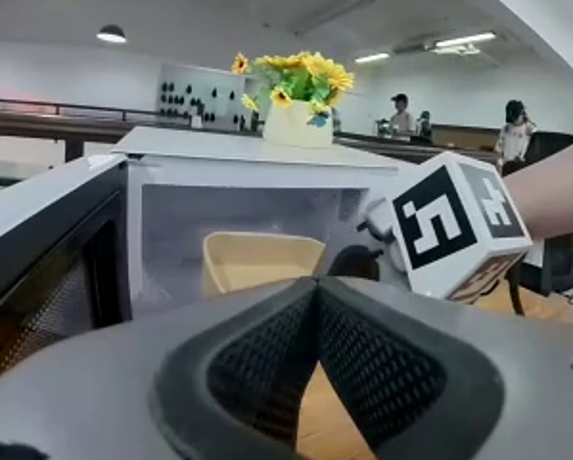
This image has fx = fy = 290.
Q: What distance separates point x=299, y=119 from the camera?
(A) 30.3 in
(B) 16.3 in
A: (B) 16.3 in
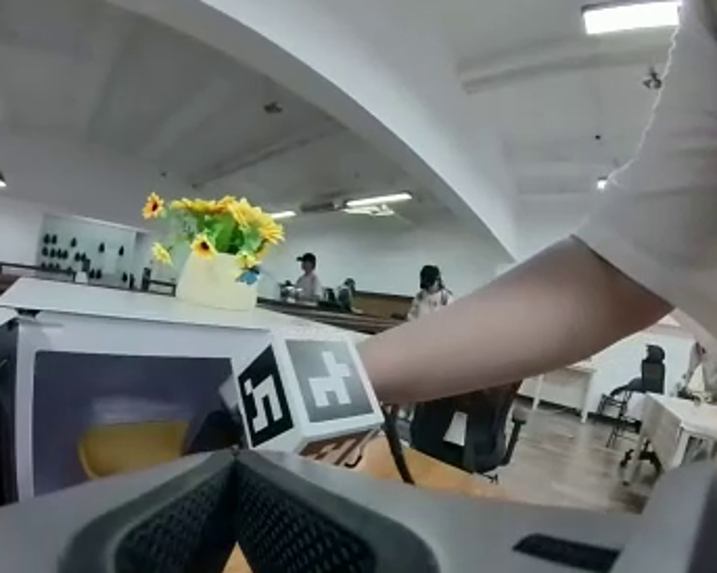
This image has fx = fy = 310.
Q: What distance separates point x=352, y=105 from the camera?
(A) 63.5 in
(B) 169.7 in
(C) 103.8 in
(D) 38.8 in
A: (A) 63.5 in
